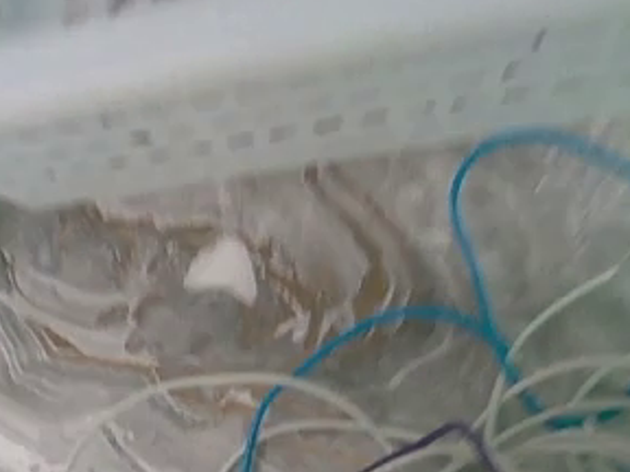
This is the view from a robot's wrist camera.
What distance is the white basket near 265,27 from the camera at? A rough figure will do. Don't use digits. thirteen centimetres
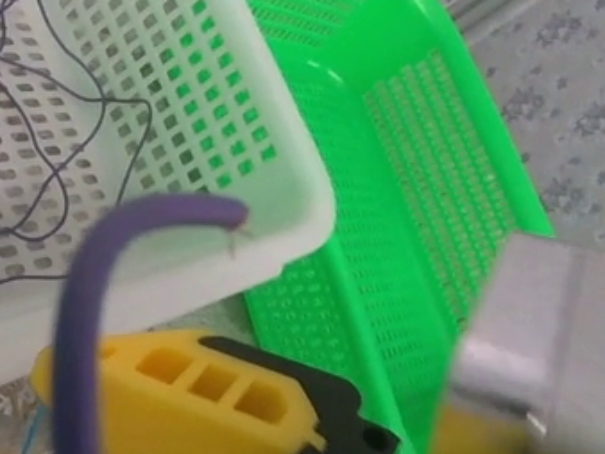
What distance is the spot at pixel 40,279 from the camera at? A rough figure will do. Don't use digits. thirty-two centimetres
